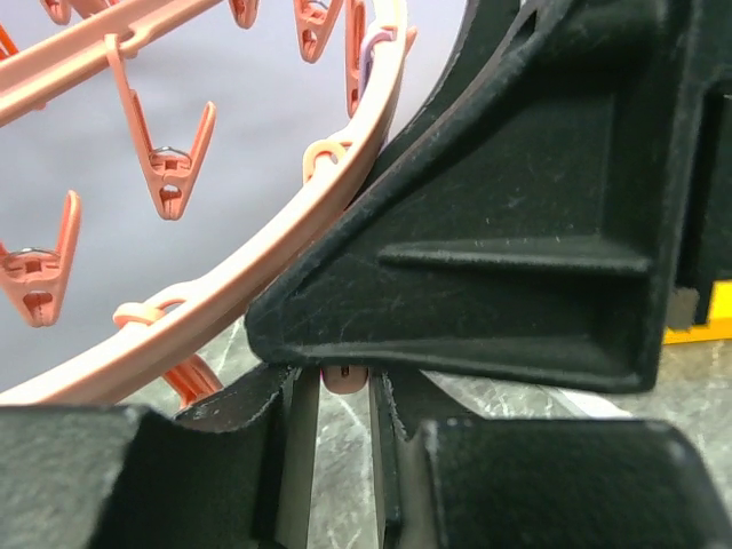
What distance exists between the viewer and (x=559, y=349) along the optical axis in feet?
0.283

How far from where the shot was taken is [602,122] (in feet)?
0.252

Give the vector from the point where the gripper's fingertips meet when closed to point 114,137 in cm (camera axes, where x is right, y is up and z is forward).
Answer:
(-23.9, 15.5, 28.6)

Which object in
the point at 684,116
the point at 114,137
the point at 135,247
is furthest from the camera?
the point at 135,247

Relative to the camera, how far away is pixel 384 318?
90 mm

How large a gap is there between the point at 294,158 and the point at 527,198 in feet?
1.613

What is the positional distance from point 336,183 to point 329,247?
1.00 inches

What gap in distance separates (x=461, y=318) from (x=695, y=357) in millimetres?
575

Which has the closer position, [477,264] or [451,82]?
[477,264]

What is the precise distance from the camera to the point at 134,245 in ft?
1.653

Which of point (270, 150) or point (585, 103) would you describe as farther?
point (270, 150)

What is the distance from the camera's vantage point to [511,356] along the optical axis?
0.086 m

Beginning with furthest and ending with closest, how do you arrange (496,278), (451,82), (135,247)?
(135,247) → (451,82) → (496,278)

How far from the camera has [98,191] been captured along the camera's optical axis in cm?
45.5

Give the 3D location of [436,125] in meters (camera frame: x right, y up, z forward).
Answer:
(0.013, 0.028, 0.082)

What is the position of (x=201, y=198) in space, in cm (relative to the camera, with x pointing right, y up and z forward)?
(-18.7, 9.1, 51.3)

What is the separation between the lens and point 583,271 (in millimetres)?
78

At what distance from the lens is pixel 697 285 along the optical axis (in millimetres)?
82

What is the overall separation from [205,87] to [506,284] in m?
0.453

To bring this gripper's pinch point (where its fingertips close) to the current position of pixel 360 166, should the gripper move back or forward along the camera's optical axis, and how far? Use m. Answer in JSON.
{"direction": "back", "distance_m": 0.036}

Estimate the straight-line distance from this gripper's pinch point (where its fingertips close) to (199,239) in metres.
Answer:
0.440

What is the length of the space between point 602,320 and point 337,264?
2.05 inches

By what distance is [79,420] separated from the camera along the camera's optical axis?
3.4 cm

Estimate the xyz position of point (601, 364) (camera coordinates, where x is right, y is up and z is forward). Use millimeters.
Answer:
(44, -16, 83)

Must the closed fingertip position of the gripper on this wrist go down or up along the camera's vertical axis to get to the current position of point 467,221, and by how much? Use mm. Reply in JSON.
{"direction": "up", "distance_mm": 28}

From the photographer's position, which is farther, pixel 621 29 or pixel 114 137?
pixel 114 137
